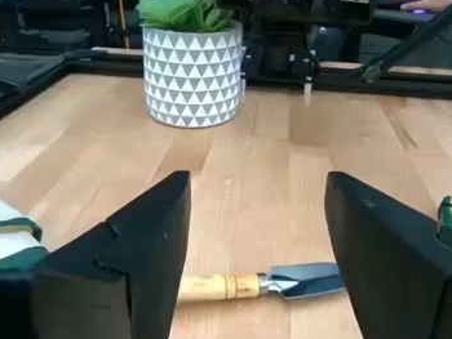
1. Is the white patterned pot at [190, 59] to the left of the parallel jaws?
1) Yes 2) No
1)
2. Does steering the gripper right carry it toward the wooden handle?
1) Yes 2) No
2)
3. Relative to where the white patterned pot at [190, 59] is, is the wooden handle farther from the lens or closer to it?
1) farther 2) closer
2)
